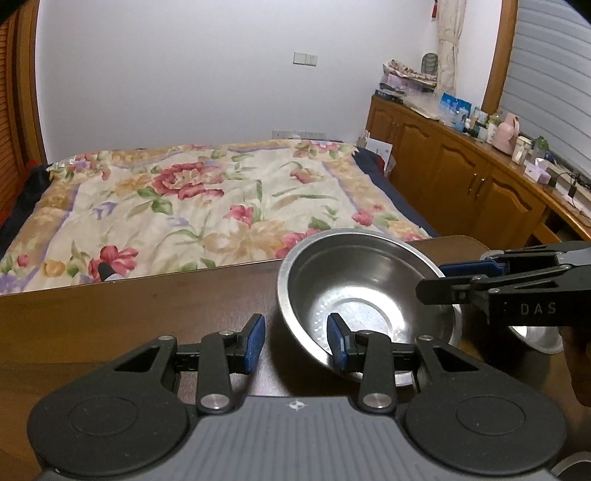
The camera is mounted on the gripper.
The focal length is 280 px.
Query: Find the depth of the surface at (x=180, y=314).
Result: It's about 18.3 centimeters away.
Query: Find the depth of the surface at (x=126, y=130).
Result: It's about 141.0 centimeters away.
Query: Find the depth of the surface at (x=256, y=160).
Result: It's about 102.2 centimeters away.
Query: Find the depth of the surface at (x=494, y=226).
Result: It's about 103.5 centimeters away.
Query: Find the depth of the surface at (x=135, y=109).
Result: It's about 134.6 centimeters away.
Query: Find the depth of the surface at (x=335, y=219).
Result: It's about 78.6 centimeters away.
